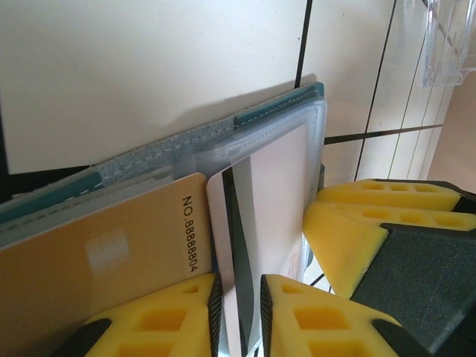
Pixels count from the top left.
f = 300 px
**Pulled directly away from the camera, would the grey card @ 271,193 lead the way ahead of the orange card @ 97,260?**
yes

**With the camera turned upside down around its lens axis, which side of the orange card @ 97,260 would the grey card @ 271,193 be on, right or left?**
left

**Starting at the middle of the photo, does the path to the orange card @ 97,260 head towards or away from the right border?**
away from

